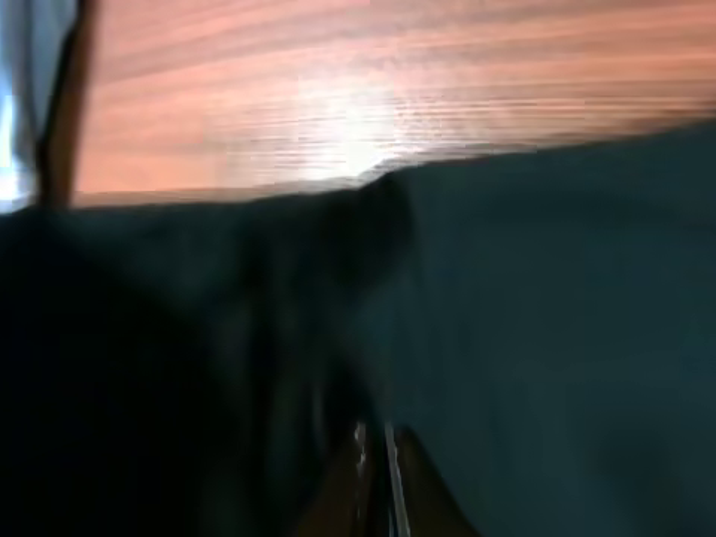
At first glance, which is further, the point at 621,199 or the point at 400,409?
the point at 400,409

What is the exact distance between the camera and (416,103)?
0.597 feet

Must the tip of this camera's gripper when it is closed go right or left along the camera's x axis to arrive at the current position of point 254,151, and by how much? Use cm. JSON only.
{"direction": "left", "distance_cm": 5.4}

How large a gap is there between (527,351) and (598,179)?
0.186 feet

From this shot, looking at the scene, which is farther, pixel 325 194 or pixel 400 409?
pixel 325 194

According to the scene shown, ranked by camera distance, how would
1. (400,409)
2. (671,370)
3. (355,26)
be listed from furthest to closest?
(355,26) > (400,409) > (671,370)

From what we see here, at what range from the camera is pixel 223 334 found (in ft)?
0.744

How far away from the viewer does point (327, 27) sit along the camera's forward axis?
0.672ft

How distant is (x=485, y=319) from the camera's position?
156 mm

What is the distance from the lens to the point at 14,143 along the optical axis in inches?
11.67

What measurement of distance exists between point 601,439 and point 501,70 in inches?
4.84

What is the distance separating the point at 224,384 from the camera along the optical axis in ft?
0.733

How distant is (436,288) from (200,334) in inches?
4.88

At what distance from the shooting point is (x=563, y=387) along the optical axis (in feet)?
0.464

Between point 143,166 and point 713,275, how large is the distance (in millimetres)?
268

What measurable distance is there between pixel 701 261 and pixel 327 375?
13.3 cm

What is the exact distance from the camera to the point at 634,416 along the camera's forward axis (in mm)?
130

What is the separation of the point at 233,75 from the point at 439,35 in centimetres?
10.8

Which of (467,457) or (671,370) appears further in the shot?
(467,457)

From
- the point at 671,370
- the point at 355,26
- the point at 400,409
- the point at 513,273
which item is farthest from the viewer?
the point at 355,26

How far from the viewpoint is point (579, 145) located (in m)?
0.148

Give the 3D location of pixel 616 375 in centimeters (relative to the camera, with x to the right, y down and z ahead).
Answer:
(7.4, 3.1, 13.3)

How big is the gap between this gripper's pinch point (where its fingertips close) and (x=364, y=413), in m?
0.089

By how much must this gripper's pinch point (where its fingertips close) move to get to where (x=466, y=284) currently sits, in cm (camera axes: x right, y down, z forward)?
(3.0, -2.9, 6.6)

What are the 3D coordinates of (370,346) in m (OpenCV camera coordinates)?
(0.005, 0.029, 0.182)

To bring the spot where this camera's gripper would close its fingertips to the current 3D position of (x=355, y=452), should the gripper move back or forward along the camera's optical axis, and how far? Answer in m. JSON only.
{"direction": "back", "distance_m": 0.017}

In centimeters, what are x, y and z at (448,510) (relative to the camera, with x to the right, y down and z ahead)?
(1.1, 3.1, 6.0)
